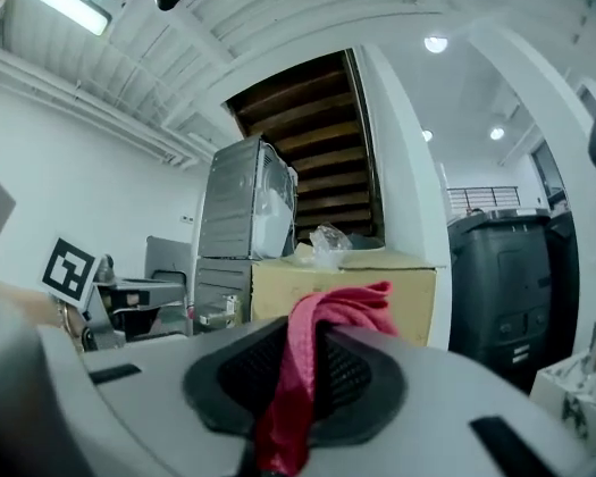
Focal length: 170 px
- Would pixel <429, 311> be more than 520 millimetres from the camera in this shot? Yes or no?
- No
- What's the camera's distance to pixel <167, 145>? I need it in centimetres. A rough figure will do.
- I'd say 177 centimetres.
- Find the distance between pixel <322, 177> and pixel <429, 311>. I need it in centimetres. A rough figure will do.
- Around 191 centimetres.
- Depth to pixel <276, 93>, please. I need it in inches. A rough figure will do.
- 53 inches, roughly.
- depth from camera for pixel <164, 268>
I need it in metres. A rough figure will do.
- Close to 1.87 metres.
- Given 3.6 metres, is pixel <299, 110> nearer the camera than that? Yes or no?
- Yes
